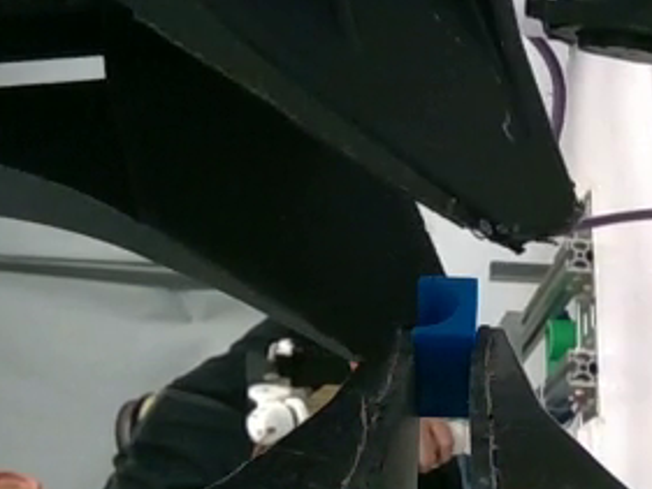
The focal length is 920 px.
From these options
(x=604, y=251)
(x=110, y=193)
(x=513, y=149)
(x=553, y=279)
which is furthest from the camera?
(x=553, y=279)

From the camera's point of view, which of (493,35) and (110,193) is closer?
(493,35)

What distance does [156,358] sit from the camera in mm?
2327

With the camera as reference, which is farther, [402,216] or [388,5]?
[402,216]

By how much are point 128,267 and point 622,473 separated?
1.804 meters

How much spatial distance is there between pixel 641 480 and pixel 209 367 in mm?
763

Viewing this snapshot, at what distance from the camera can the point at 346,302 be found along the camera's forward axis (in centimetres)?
16.3

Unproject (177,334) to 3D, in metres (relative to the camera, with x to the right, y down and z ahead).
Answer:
(-0.356, 0.221, 2.340)

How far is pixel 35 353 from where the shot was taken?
92.74 inches

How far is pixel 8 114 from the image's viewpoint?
0.569 feet

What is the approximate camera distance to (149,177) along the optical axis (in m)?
0.169

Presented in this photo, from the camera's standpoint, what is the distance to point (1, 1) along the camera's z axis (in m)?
0.166

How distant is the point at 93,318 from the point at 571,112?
62.32 inches

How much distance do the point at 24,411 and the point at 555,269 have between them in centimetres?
167.4

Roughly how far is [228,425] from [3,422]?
120.6 centimetres

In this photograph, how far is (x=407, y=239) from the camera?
17.2 centimetres

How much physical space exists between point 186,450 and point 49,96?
45.71 inches

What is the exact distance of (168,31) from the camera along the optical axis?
11.9 cm

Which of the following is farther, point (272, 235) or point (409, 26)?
point (272, 235)

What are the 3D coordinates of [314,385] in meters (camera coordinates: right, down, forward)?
(-0.012, 0.180, 1.186)

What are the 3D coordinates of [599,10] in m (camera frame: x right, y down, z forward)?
(0.137, -0.118, 0.442)

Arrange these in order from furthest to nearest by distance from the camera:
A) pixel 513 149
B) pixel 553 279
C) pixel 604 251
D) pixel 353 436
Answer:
1. pixel 553 279
2. pixel 604 251
3. pixel 513 149
4. pixel 353 436

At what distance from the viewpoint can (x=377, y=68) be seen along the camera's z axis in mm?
117
